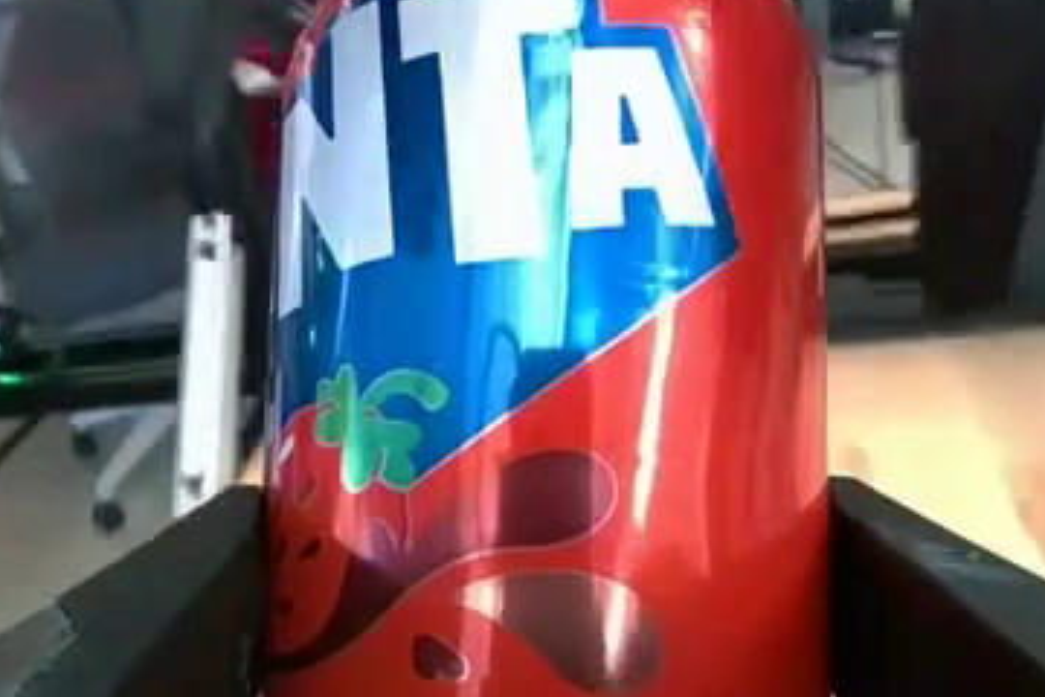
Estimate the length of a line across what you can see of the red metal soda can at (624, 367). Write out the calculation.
Real size ≈ 5.4 cm
Opposite edges: (277, 367), (822, 367)
Size in pixels = 822 - 277 = 545 px
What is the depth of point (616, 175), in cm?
8.4
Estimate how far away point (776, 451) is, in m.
0.085
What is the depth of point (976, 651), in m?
0.071
